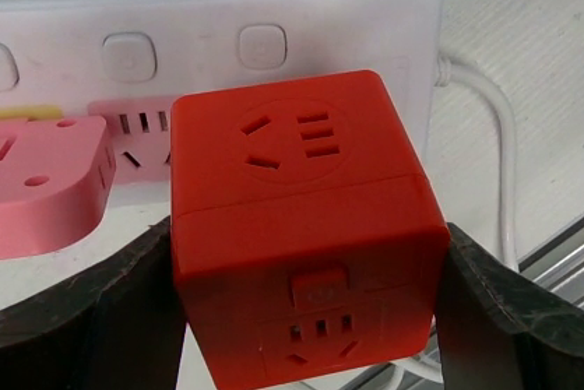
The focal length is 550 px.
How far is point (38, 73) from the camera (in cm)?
16.9
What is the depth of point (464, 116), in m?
0.244
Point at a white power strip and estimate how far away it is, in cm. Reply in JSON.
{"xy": [41, 46], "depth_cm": 16.5}
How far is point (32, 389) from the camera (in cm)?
6.7
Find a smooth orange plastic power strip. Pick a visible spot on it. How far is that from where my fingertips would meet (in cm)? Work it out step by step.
Where the fingertips would meet: at (316, 233), depth ≈ 14.9 cm
Smooth orange plastic power strip: at (310, 235), depth ≈ 11.5 cm
Forward = object depth − fingertip depth = 11.5 − 14.9 = -3.4 cm
Right of the fingertips ≈ 0.0 cm
Down from the fingertips ≈ -0.3 cm
Straight-line distance = √(forward² + right² + down²) = √((-3.4)² + 0.0² + (-0.3)²) = 3.4 cm
